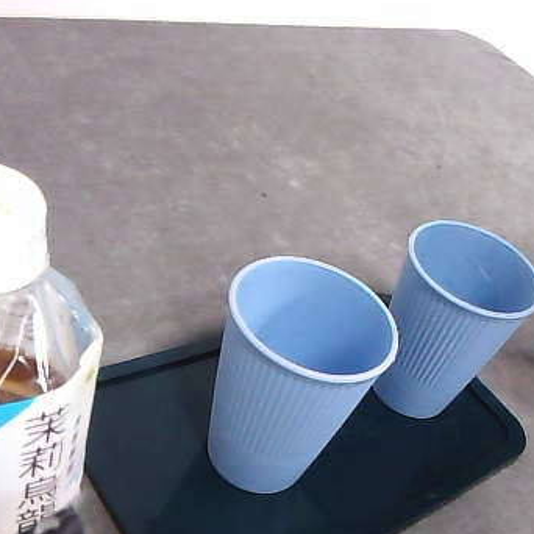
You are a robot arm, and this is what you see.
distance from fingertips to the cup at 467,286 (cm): 35
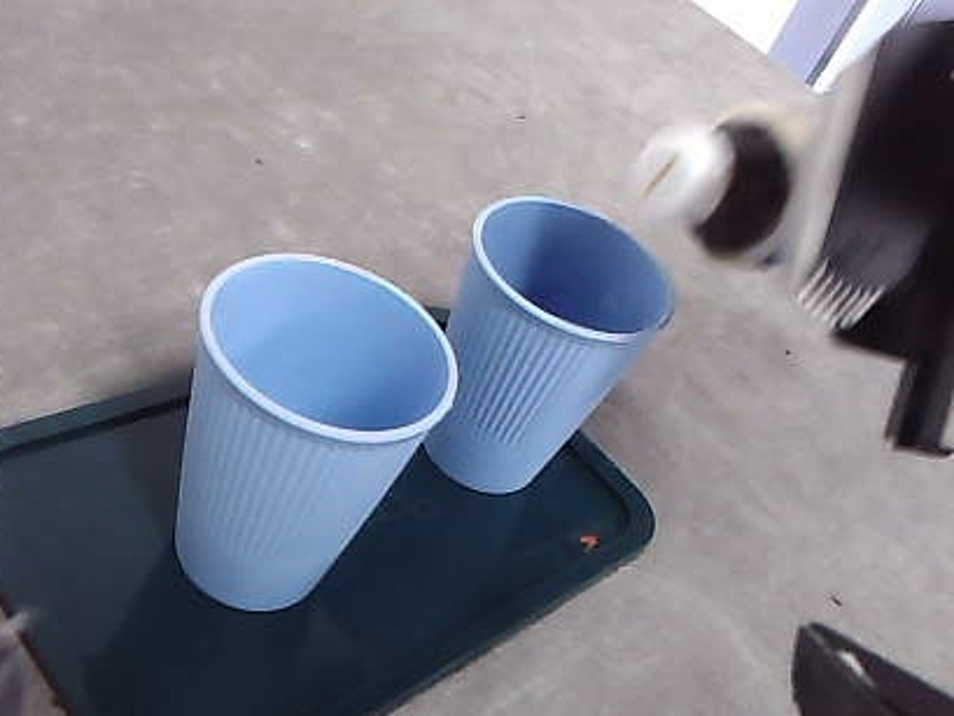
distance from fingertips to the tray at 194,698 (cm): 25
